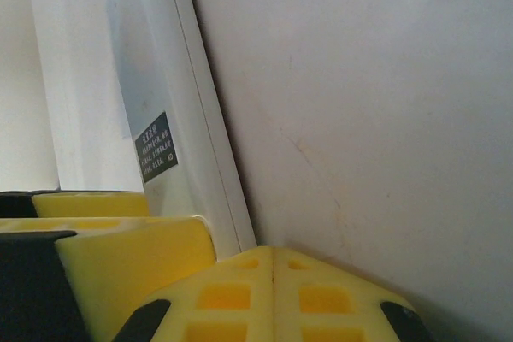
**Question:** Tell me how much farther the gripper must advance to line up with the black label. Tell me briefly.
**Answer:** 3.1 cm ahead.

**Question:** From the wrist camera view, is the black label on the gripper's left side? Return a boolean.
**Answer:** true

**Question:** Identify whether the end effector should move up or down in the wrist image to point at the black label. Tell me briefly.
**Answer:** The answer is up.

